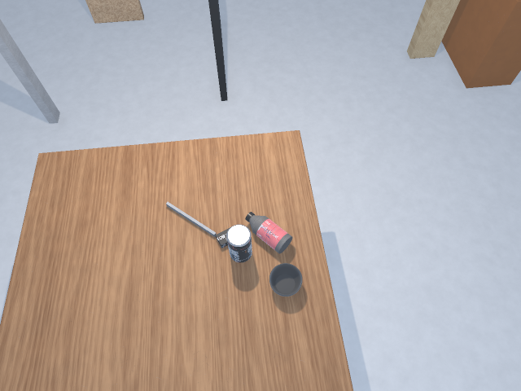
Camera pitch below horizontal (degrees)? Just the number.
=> 59
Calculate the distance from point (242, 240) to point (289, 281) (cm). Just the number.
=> 18.7
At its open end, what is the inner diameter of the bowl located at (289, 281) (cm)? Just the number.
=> 8.5
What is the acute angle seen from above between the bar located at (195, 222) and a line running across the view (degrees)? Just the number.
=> 34
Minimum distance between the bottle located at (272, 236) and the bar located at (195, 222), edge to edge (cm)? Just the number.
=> 9.5
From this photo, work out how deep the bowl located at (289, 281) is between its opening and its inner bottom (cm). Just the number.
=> 4.0
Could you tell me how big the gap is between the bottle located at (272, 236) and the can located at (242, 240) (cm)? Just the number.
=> 3.0
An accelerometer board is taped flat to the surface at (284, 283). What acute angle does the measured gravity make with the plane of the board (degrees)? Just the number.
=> 90
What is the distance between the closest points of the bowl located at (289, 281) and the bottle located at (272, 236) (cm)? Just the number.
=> 4.0
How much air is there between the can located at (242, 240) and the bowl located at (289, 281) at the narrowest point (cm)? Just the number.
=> 8.1
